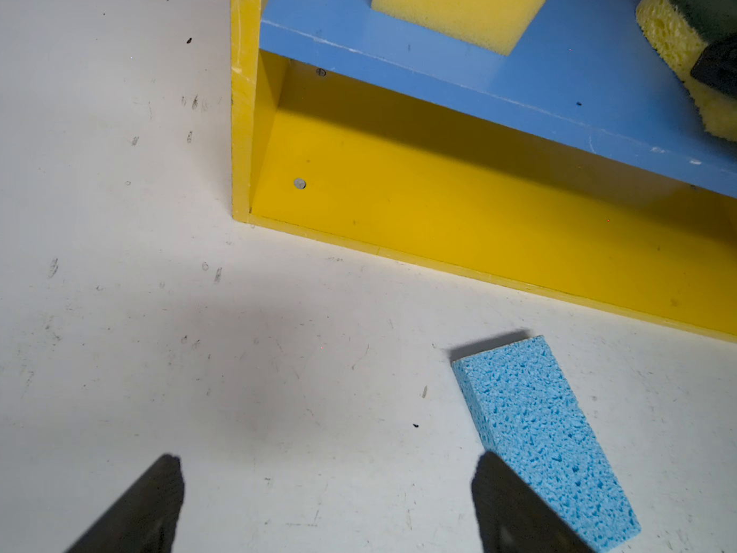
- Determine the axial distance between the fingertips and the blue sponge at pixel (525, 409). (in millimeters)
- 109 millimeters
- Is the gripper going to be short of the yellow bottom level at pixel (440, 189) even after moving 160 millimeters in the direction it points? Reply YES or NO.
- YES
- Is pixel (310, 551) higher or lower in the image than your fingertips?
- Lower
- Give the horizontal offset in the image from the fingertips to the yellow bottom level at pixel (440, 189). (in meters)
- Right by 0.099 meters
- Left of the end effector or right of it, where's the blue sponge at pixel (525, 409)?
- Right
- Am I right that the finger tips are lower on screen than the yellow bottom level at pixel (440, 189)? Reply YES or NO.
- YES
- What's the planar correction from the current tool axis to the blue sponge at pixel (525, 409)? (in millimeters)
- Right by 132 millimeters, down by 100 millimeters
